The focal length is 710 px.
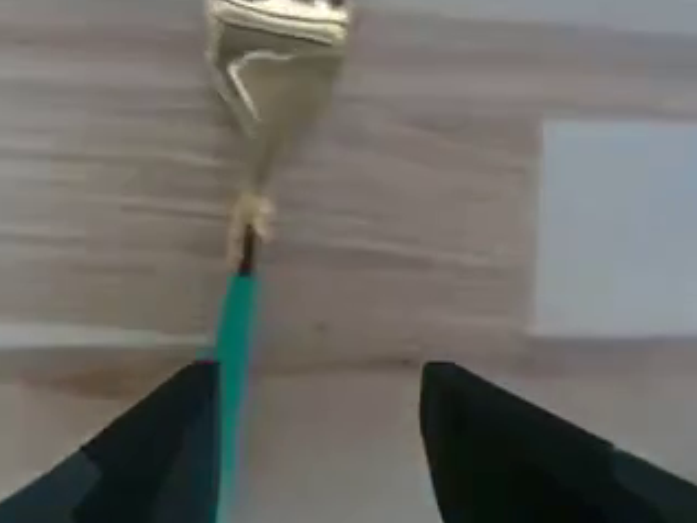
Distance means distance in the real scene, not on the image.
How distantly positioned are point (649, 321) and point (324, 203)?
0.229ft

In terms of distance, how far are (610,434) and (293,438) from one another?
0.064 m

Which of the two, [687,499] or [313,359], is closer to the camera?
[687,499]

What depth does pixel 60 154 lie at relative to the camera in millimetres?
118

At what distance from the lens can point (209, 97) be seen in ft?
0.408

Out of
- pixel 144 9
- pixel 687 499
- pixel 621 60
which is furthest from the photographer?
pixel 621 60

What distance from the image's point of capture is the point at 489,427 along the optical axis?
0.084 meters

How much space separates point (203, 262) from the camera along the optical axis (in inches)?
4.95

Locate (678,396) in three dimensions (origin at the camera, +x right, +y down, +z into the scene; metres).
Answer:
(0.066, 0.027, 0.151)

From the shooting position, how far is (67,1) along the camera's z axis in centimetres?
11.7

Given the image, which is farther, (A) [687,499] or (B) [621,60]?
(B) [621,60]

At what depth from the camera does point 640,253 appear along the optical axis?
0.147 metres

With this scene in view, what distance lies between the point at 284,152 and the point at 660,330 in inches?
3.27

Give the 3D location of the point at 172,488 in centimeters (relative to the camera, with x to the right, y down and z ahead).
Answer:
(-1.7, 2.2, 6.7)

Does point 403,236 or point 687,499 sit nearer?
point 687,499

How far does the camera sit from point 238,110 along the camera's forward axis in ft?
0.412

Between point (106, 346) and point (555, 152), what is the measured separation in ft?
0.299

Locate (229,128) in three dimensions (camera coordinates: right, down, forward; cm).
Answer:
(-2.1, -2.4, 12.5)

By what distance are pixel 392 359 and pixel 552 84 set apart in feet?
0.197

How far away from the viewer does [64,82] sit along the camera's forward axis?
0.387ft

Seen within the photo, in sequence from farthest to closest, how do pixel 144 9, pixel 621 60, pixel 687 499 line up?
pixel 621 60, pixel 144 9, pixel 687 499

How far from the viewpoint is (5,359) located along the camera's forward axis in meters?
0.118

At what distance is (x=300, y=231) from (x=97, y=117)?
0.041 metres
